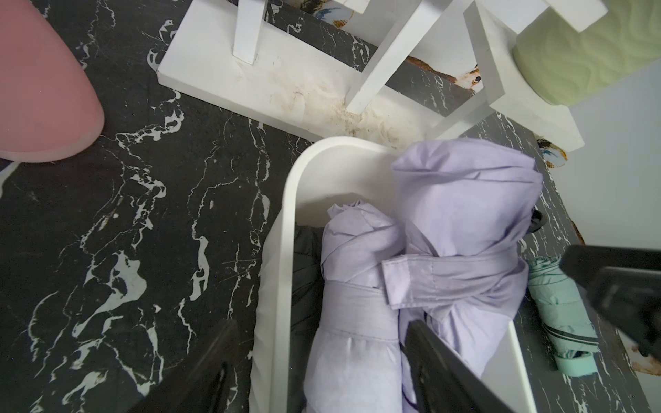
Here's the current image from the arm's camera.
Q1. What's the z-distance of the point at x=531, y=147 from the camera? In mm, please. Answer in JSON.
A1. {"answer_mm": 615}

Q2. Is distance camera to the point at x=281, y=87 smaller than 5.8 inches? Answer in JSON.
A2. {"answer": false}

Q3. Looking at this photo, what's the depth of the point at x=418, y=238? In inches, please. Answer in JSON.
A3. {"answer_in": 5.3}

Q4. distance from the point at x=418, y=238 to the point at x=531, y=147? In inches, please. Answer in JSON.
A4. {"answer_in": 28.0}

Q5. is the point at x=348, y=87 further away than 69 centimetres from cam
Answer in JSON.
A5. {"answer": false}

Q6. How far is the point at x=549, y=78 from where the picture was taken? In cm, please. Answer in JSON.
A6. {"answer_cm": 24.1}

